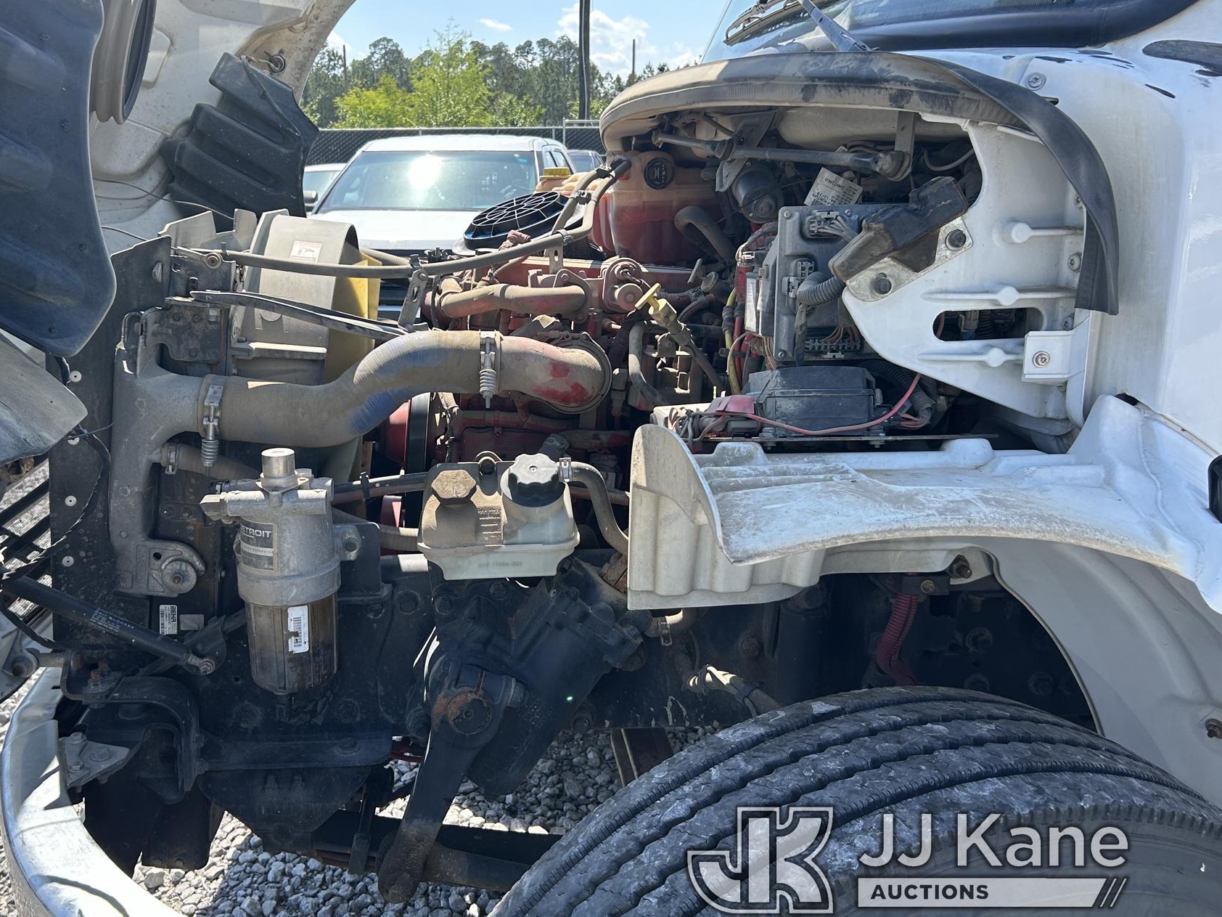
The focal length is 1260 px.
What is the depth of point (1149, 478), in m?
1.229
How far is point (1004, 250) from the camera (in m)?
1.338
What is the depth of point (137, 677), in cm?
171.4
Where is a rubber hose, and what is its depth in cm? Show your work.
Location: (398, 385)
Endpoints: (186, 420), (601, 359)
Size in pixels = sqrt((601 - 186)^2 + (420 - 359)^2) = 419 px
Real size: about 58.0 cm
Distance from the camera = focal length * real size / size in pixels = 1260 * 58.0 / 419 = 174.4 cm
